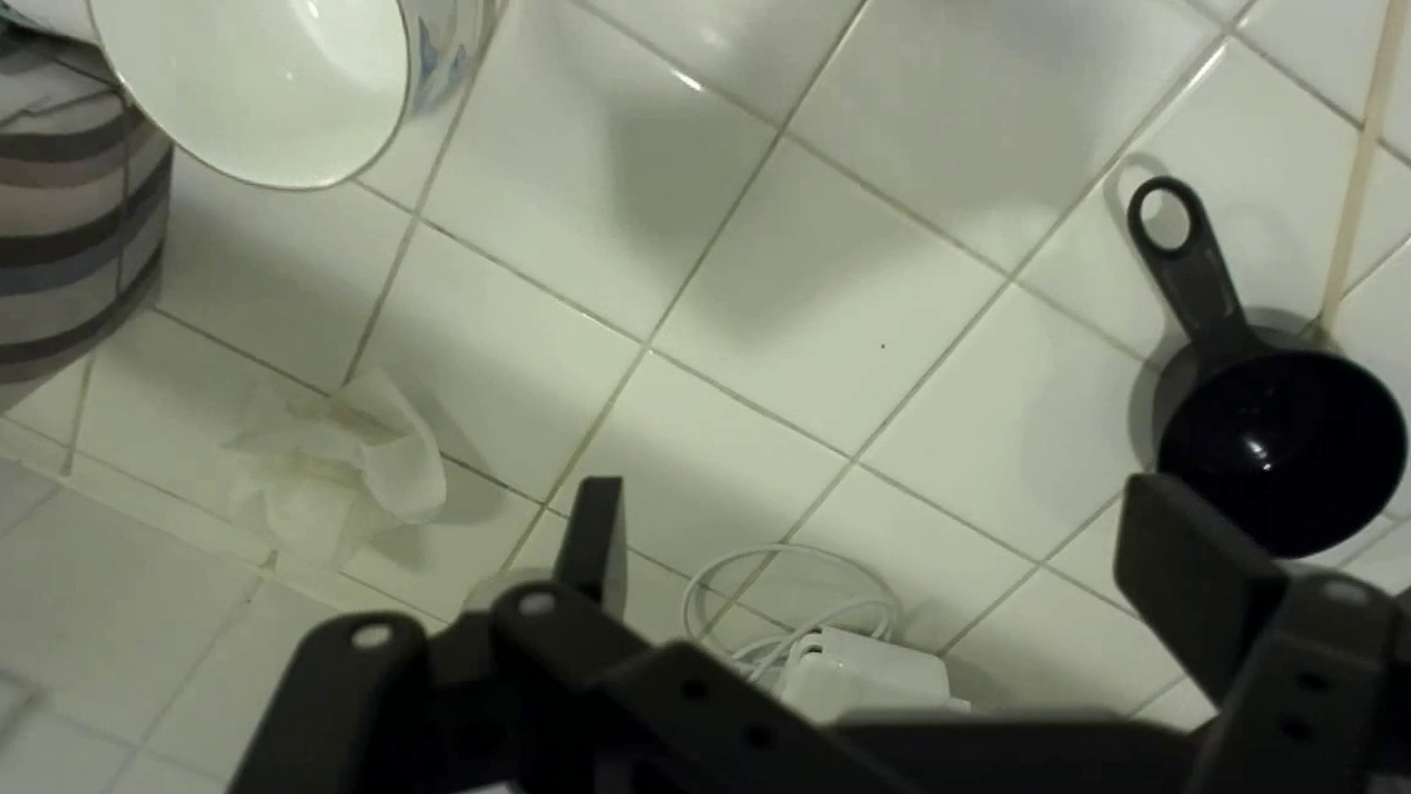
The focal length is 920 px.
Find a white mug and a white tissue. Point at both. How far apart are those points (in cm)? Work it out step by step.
White mug: pixel (288, 40), depth: about 28.1 cm
White tissue: pixel (338, 478), depth: about 43.6 cm
Gap across the image: about 15.4 cm
Depth gap = 43.6 - 28.1 = 15.5 cm
Total distance = sqrt(gap across the image^2 + depth gap^2) = sqrt(15.4^2 + 15.5^2) = 21.8 cm
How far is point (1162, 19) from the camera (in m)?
0.319
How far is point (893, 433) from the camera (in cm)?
42.3
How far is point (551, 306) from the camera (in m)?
0.406
